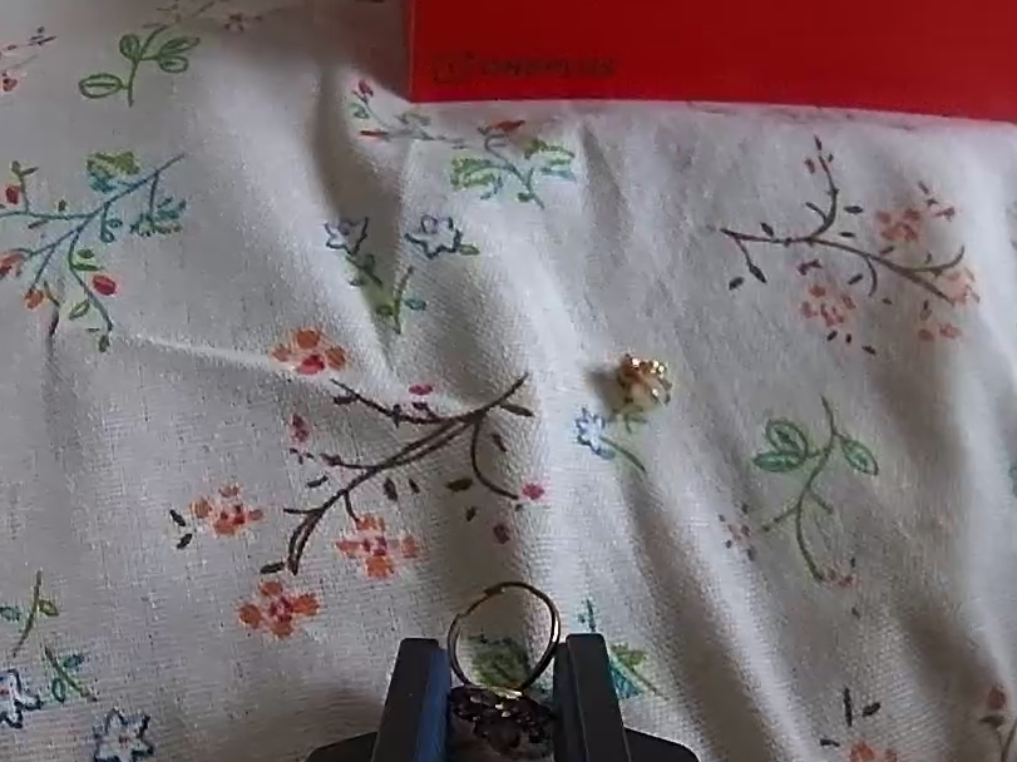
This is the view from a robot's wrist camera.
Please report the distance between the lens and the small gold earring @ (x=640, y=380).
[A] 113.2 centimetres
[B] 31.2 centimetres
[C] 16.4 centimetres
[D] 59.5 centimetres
[C] 16.4 centimetres
